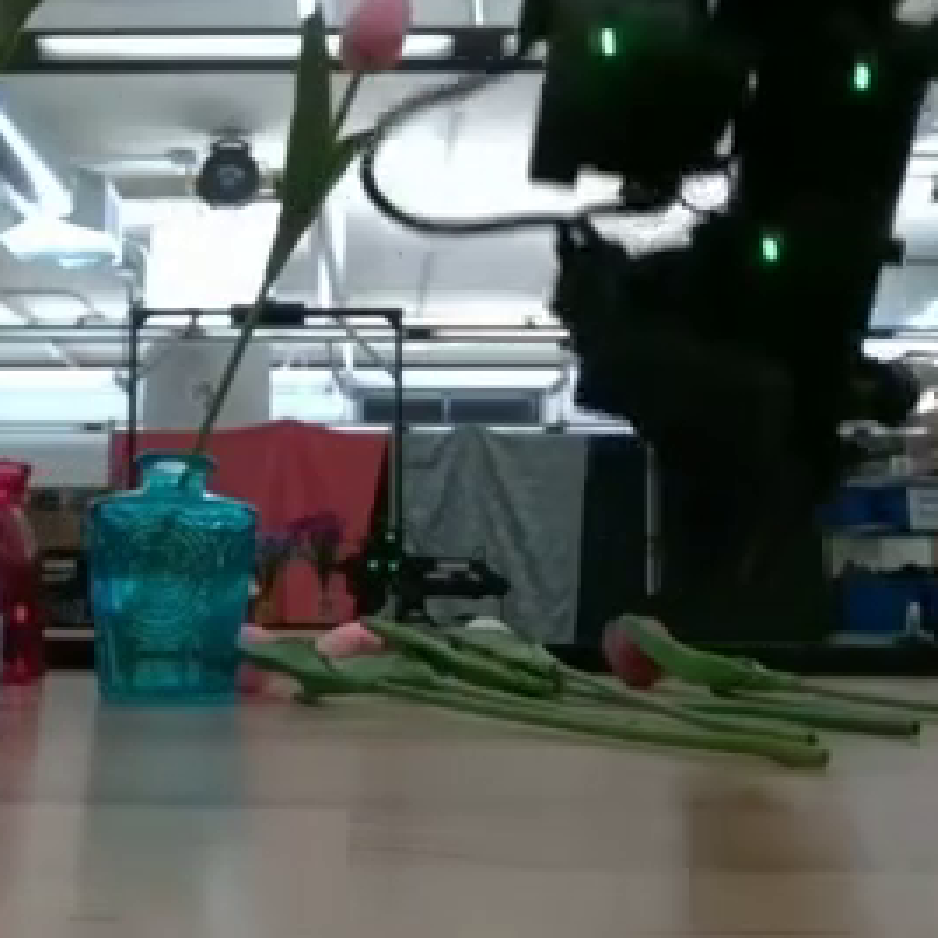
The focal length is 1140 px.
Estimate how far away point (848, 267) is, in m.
0.388
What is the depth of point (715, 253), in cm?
41.7
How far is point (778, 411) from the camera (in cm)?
35.7
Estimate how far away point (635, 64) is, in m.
0.383
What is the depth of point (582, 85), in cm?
38.7
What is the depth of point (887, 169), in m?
0.384
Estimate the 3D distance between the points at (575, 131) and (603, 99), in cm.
1.4
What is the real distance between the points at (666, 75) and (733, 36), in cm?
2.6
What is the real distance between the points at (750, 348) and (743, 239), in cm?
3.8
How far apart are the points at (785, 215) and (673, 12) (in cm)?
7.9
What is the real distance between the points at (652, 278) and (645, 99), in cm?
6.6
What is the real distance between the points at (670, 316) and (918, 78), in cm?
11.0
